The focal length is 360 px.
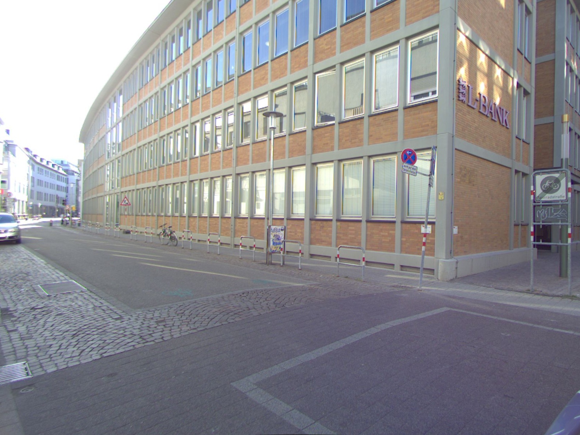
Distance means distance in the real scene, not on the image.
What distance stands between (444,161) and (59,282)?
9.57 m

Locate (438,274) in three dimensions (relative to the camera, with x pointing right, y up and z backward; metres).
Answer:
(3.96, -1.46, -9.48)

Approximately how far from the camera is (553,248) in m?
18.4

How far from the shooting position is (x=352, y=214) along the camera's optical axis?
11.8 meters

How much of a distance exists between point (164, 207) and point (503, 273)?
1996 centimetres

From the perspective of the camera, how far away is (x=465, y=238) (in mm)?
10184

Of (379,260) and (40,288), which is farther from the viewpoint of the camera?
(379,260)

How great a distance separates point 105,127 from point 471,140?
38692mm

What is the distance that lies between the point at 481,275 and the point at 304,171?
6.99 meters

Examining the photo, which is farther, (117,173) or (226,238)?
(117,173)

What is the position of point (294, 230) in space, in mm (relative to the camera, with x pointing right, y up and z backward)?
(204, -468, -13842)

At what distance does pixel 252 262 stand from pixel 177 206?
39.9 ft

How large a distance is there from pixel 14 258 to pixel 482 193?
1506 centimetres

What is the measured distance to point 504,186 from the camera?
12308mm

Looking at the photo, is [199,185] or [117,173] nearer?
[199,185]

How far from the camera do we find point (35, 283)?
797cm

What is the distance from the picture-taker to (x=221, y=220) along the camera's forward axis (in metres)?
18.0

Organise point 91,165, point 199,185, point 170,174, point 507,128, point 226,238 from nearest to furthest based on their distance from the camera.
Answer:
point 507,128 < point 226,238 < point 199,185 < point 170,174 < point 91,165

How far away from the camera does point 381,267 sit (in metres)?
10.8

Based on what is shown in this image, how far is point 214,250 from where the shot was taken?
1562cm

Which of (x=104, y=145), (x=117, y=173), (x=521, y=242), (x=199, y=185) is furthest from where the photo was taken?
(x=104, y=145)

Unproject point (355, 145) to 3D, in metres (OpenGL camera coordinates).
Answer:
(2.13, 2.26, -11.67)

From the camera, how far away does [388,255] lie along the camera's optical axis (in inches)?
420
